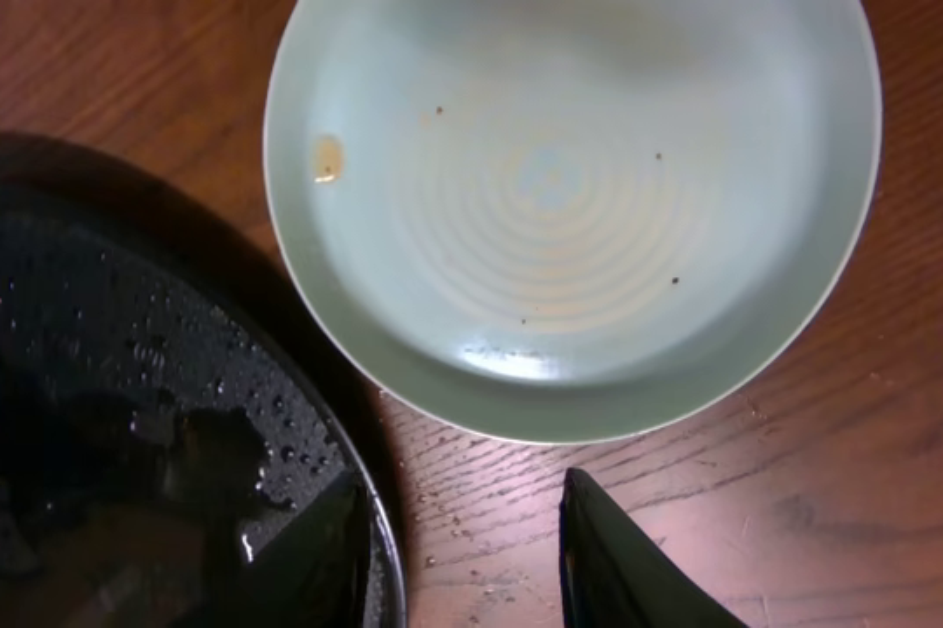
Shift needed to aim at the pale mint plate located at (x=570, y=171), excluding any forward motion? Measure in millimetres.
=> 38 mm right and 33 mm up
Teleop check — nudging the hand 50 mm forward, would it still be short of the pale mint plate located at (x=570, y=171)?
=> yes
